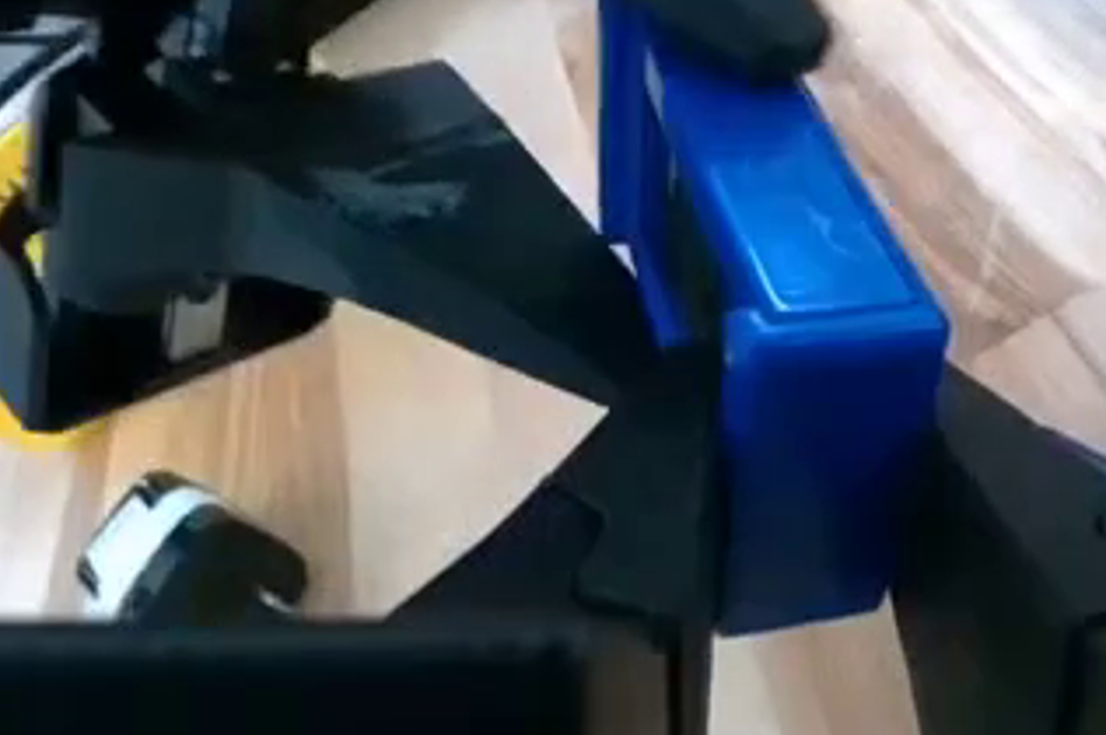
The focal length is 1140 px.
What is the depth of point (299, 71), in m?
0.165
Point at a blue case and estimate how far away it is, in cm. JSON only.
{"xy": [736, 204], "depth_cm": 9.1}
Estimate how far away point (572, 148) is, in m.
0.324
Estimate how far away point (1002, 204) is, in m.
0.235
